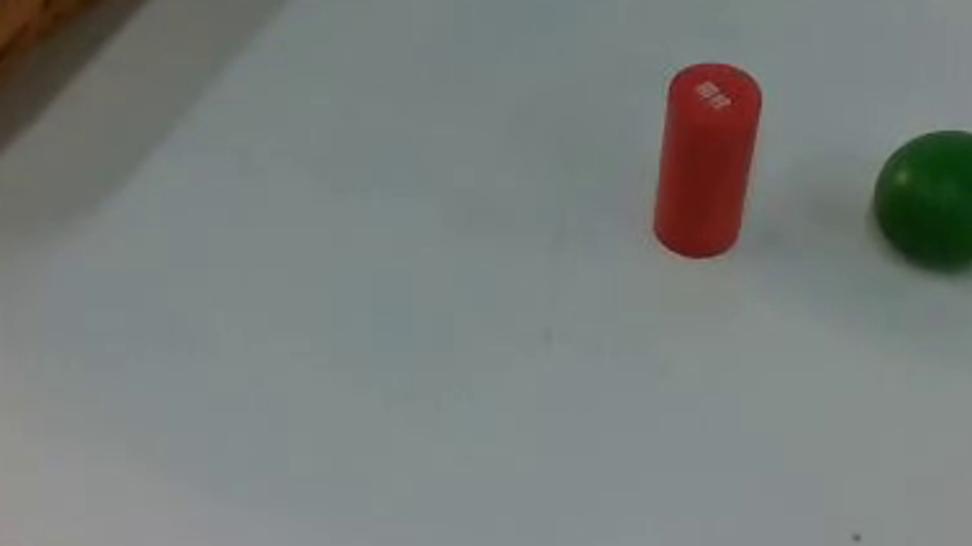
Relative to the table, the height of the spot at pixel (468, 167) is 0.0 centimetres.
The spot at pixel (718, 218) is 1.8 centimetres above the table.
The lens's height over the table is 38.4 centimetres.
